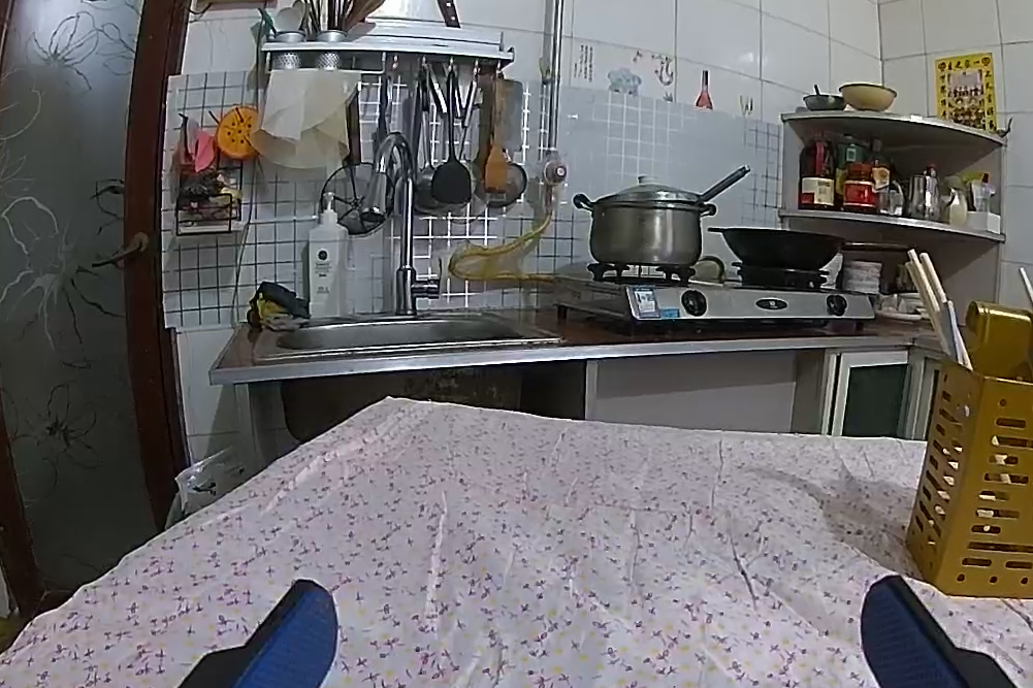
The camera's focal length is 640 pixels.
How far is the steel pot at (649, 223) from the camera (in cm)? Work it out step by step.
Physical span ≈ 17.4 cm
Edges: (661, 185), (671, 266)
Span in pixels = sqrt((671 - 661)^2 + (266 - 185)^2) = 82 px
Distance from the camera = focal length * physical span / span in pixels = 640 * 17.4 / 82 = 135.8 cm
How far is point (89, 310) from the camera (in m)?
1.134
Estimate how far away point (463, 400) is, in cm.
108.9
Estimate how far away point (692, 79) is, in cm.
168.7
